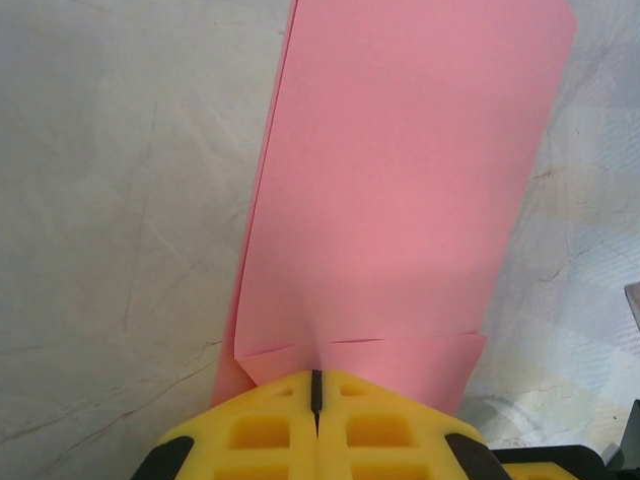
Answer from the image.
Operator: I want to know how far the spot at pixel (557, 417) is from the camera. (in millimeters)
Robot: 237 mm
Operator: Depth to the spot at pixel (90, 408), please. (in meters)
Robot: 0.06 m
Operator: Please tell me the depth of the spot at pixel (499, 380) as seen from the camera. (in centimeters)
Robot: 17 cm
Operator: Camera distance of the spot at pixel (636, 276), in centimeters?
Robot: 27 cm
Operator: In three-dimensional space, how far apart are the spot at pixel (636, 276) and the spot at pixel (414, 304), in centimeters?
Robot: 25 cm
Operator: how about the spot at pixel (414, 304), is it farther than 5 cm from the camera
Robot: yes
